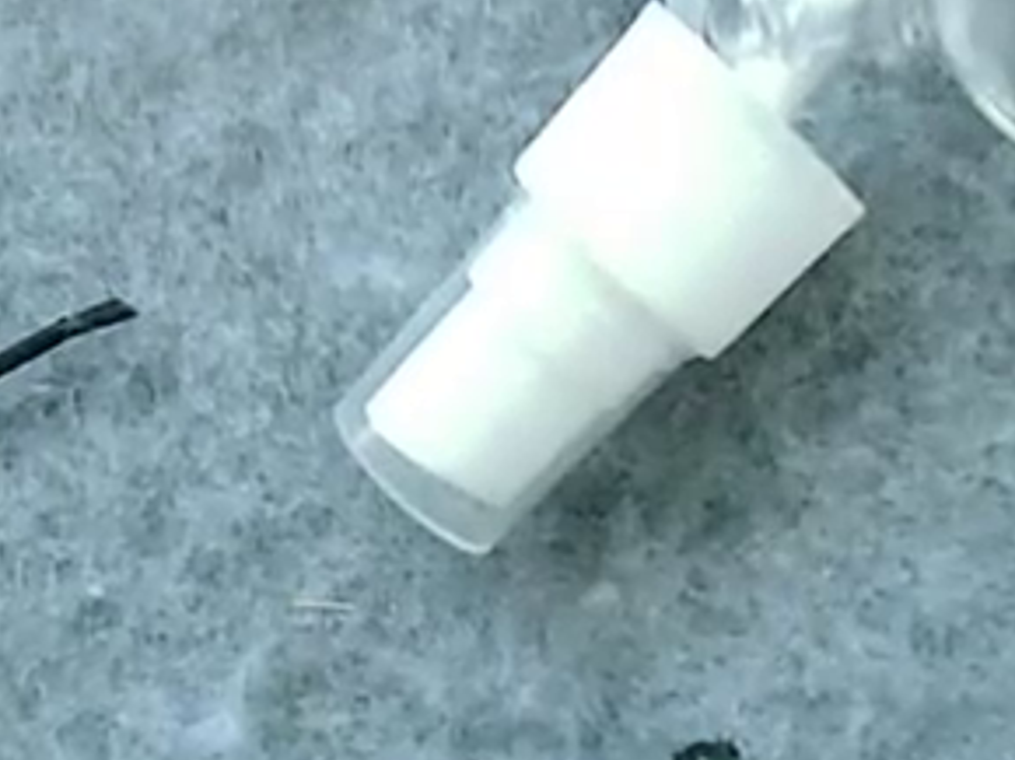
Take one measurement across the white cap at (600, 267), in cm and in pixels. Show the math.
Real size ≈ 4.1 cm
Opposite edges: (383, 485), (761, 106)
Size in the image = sqrt((761 - 383)^2 + (485 - 106)^2) = 535 px
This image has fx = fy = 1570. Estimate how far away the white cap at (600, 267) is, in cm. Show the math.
Depth = focal length * real size / size in the image = 1570 * 4.1 / 535 = 12.0 cm
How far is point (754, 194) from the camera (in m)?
0.114
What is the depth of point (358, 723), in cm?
14.8
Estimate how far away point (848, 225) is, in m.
0.117
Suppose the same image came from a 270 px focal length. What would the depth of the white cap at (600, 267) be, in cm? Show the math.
Depth = focal length * real size / size in the image = 270 * 4.1 / 535 = 2.1 cm
